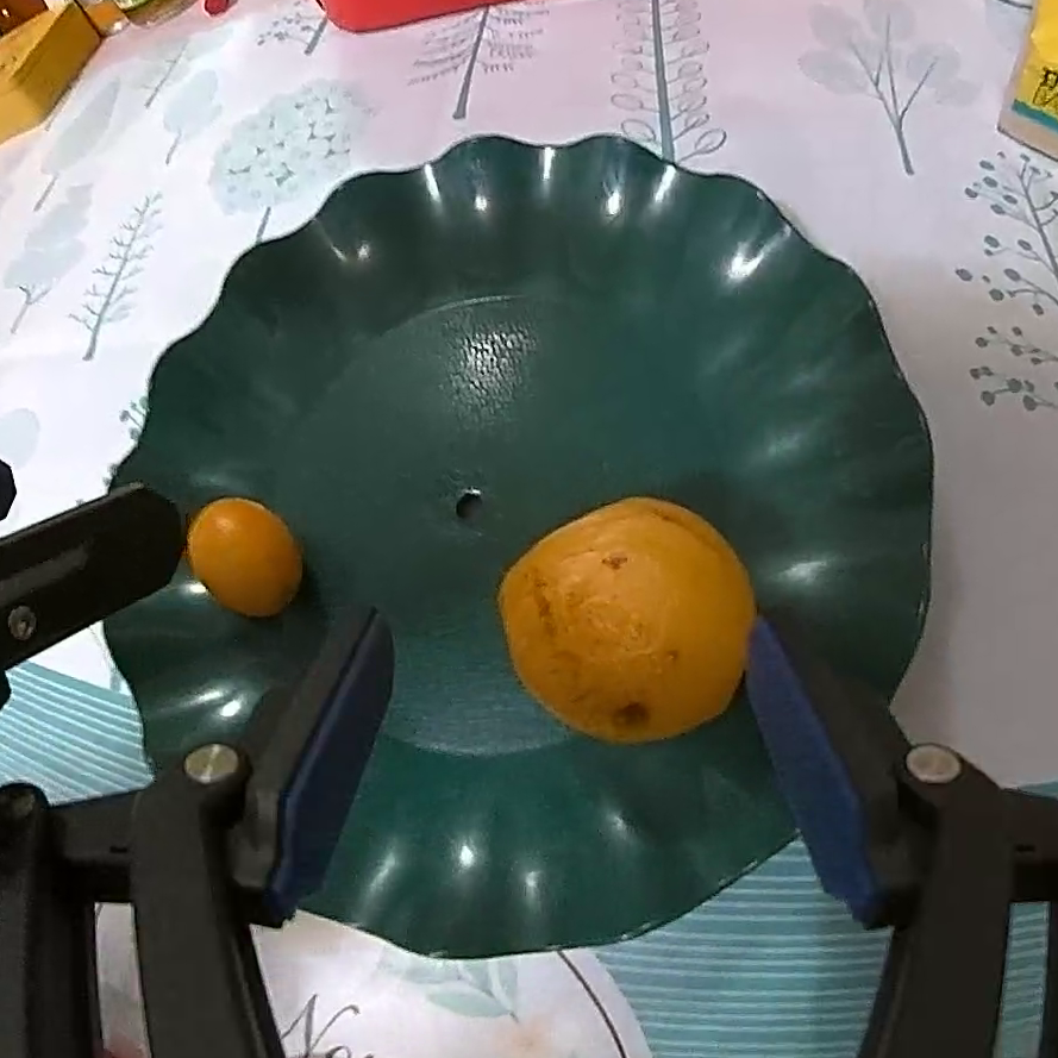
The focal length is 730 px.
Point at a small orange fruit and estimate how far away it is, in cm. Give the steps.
Pixel: (628, 612)
Edge pixels: (521, 680), (744, 569)
Span in the image = √((744 - 521)² + (680 - 569)²) = 249 px
True span ≈ 5.1 cm
Distance from the camera = focal length × true span / span in the image = 730 × 5.1 / 249 = 15.0 cm
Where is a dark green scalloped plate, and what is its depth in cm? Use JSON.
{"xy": [504, 338], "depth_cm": 22.1}
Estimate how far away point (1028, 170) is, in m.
0.221
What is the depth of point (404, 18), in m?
0.313
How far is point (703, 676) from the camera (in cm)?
13.5
